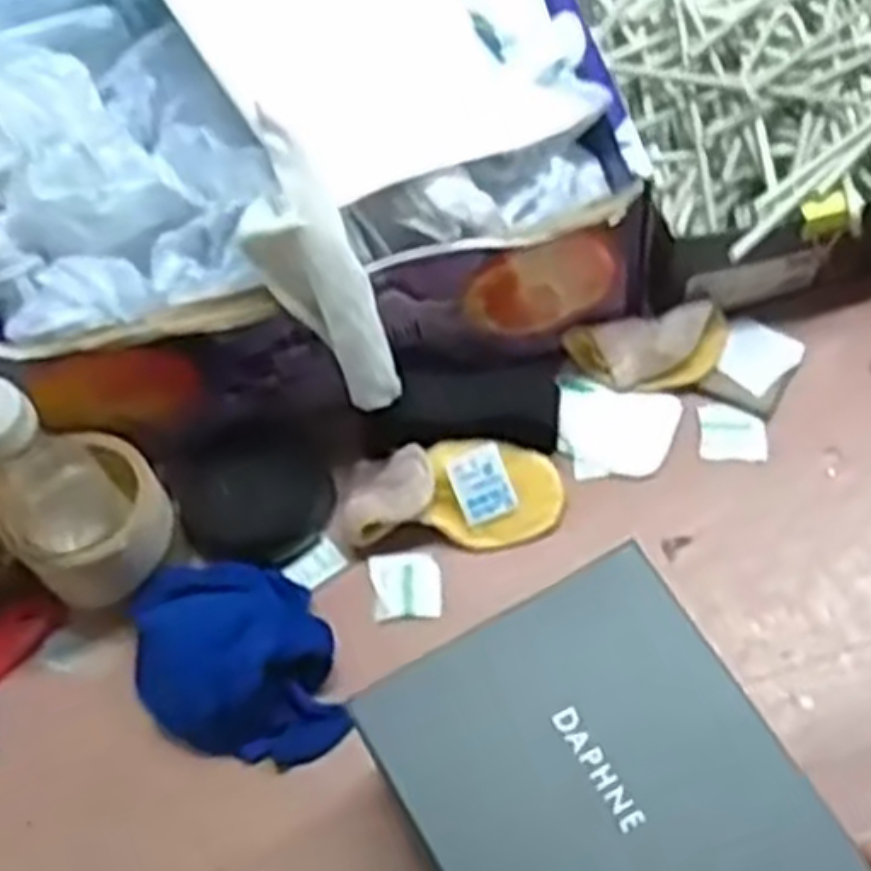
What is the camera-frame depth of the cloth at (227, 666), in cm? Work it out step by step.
Opposite edges: (134, 663), (334, 663)
Real span parallel to the image plane ≈ 12.0 cm
Apparent span = 334 - 134 = 200 px
Focal length ≈ 1160 px
Distance = focal length * real span / apparent span = 1160 * 12.0 / 200 = 69.6 cm
